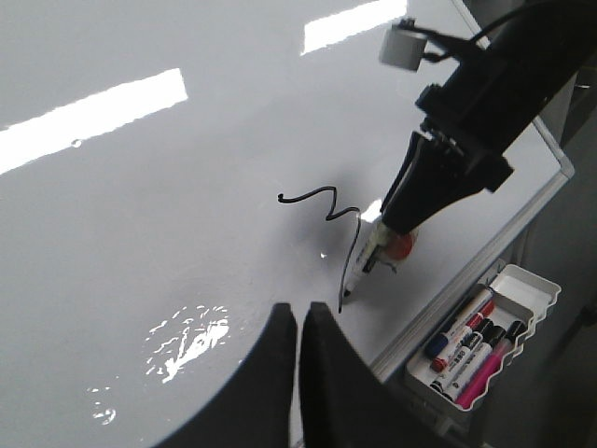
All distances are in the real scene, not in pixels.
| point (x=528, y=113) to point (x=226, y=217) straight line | 222 millimeters |
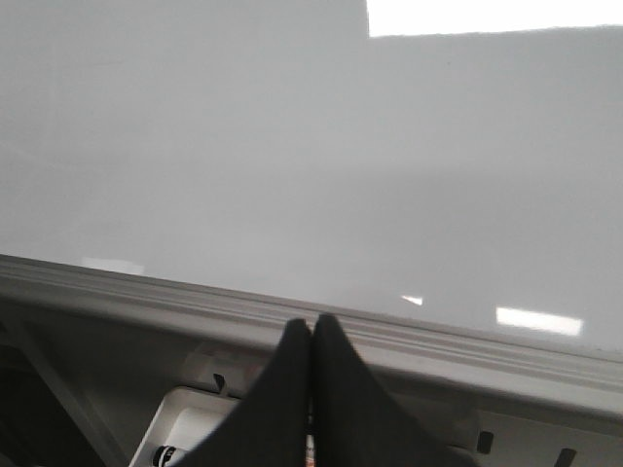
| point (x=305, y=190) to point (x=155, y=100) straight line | 106 millimeters |
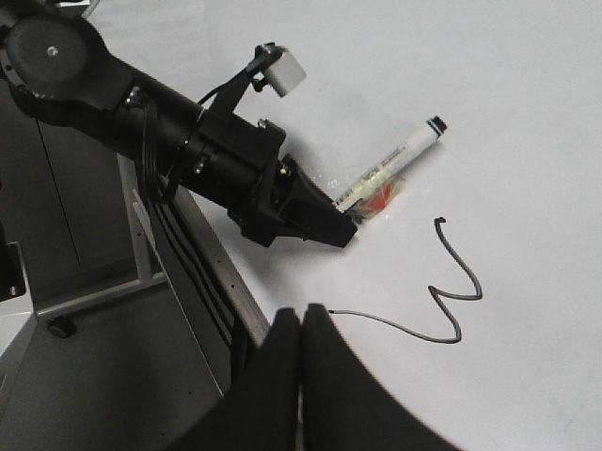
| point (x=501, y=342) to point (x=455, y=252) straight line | 64 millimeters |
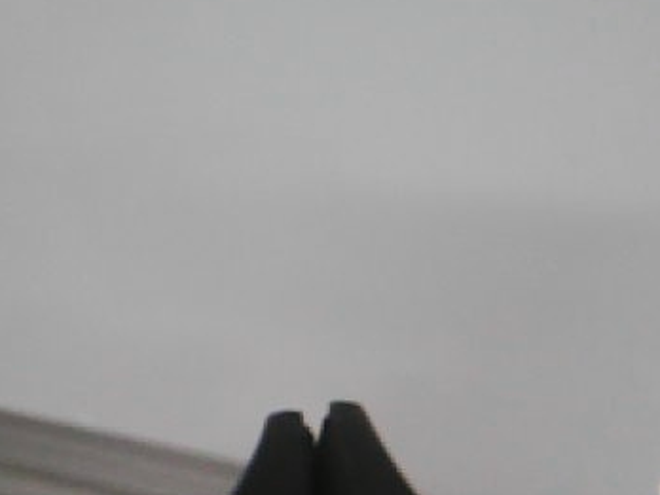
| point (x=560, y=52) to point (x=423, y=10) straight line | 33 millimeters |
